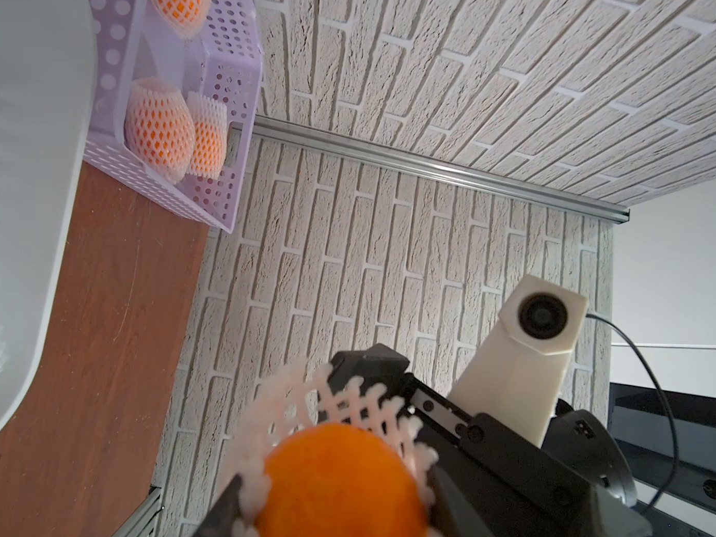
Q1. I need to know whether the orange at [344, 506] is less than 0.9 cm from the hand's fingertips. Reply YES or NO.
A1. NO

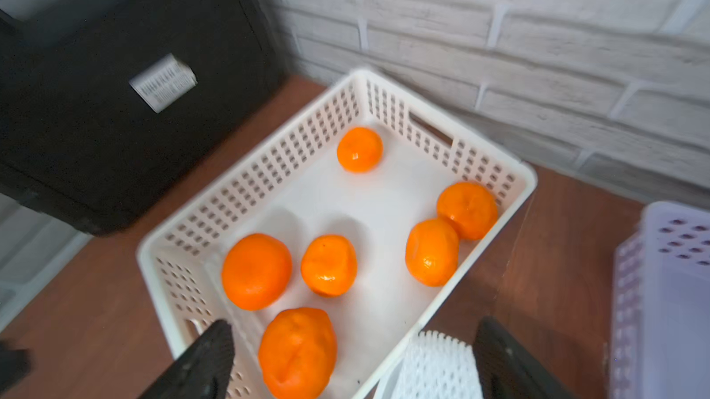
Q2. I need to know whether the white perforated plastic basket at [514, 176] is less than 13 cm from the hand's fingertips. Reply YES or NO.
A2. NO

